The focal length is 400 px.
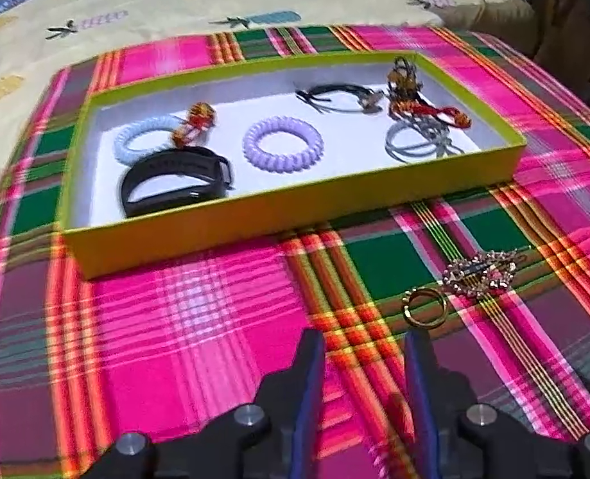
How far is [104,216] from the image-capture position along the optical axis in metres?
0.214

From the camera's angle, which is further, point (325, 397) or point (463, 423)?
point (325, 397)

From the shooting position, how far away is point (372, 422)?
14.2 cm

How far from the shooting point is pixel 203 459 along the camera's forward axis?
0.067 metres

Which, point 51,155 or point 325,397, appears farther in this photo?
point 51,155

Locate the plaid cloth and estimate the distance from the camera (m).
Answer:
(162, 329), 0.169 m

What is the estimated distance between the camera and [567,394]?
0.142 metres

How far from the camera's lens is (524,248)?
199mm

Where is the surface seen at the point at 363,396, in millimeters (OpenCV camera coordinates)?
(26, 64, 150)

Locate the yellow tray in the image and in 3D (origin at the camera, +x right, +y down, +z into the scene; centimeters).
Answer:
[298,207], at (0.1, -1.6, 19.6)

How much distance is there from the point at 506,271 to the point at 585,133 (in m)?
0.238

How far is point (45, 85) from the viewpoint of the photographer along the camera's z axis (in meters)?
0.495

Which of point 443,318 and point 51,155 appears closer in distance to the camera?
point 443,318

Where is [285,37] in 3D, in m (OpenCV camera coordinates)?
(-0.018, -0.223, 0.399)

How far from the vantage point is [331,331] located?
17.0 centimetres

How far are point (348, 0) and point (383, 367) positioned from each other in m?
0.866

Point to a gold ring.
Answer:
(425,307)

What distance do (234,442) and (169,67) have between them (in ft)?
1.178

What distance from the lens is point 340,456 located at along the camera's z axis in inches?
5.25

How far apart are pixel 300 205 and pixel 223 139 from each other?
0.098 meters
